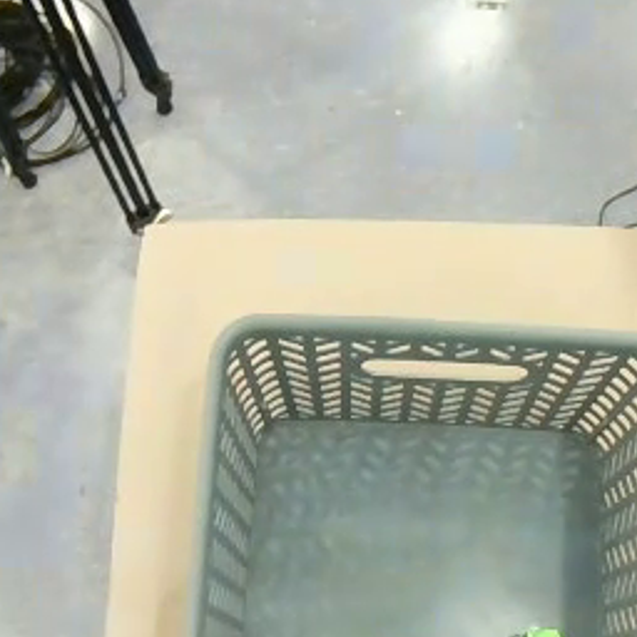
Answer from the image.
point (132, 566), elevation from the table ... 0.0 inches
